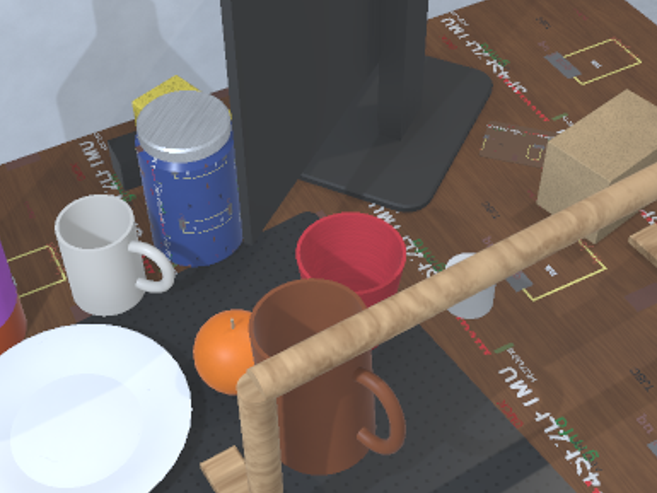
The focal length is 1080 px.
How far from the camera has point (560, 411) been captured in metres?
0.856

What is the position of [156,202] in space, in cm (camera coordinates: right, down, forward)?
(-14.6, -3.7, 90.3)

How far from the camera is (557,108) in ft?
3.601

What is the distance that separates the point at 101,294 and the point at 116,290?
13mm

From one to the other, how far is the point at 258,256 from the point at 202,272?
52 millimetres

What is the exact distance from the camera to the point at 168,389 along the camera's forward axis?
85.3 cm

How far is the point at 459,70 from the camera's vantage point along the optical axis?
1124mm

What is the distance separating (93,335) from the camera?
887 millimetres

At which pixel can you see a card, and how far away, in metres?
[516, 144], 1.061 metres

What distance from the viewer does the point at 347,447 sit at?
0.730m

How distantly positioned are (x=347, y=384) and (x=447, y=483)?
173 millimetres

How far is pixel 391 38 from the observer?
96.7 centimetres

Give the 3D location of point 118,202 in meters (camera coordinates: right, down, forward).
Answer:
(-0.177, -0.037, 0.898)

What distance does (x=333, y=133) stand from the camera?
3.479 ft
